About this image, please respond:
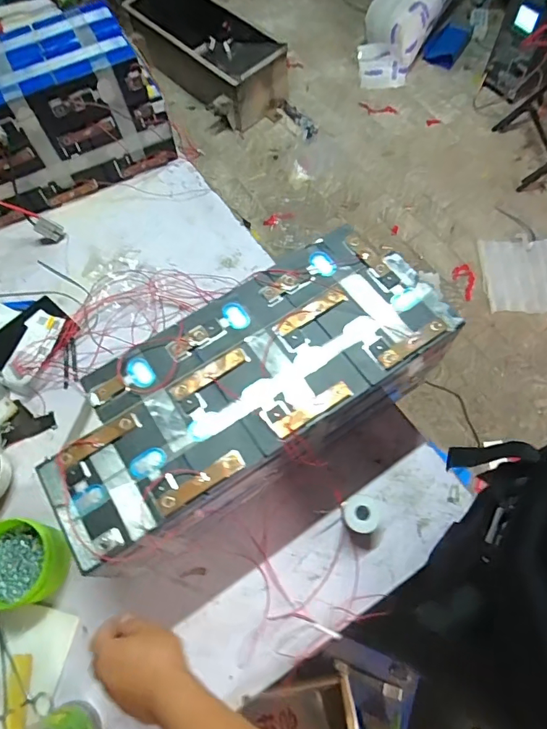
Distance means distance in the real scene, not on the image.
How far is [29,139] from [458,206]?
5.092 ft

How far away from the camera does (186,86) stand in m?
2.236

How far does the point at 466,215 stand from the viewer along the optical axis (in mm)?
1818

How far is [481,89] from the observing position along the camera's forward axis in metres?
2.039

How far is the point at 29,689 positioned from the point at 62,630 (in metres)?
0.080

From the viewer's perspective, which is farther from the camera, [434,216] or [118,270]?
[434,216]

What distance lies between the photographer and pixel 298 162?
6.467ft

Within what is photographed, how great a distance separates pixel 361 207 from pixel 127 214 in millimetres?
1163

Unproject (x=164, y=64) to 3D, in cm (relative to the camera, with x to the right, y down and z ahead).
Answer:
(-51.3, -140.2, 218.0)

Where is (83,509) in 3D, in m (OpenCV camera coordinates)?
(-0.221, 0.169, 0.517)

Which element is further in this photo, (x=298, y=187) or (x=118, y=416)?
(x=298, y=187)

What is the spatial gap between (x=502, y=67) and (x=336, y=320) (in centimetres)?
198.6

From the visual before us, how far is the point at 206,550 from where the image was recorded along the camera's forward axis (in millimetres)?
665

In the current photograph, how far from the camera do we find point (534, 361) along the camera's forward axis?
1572 mm

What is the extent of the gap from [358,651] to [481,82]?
2217mm

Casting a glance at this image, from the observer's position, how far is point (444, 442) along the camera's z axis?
1.492m

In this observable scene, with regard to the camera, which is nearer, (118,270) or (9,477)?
(9,477)

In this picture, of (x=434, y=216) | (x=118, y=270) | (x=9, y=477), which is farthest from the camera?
(x=434, y=216)

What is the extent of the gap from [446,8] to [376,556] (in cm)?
252.2

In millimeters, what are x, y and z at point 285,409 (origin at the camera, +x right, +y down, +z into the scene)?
(14, 57, 559)

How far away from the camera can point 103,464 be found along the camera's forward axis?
536 millimetres

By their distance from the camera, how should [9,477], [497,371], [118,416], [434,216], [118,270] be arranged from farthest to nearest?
1. [434,216]
2. [497,371]
3. [118,270]
4. [9,477]
5. [118,416]

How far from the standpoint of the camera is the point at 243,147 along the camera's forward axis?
6.659 ft
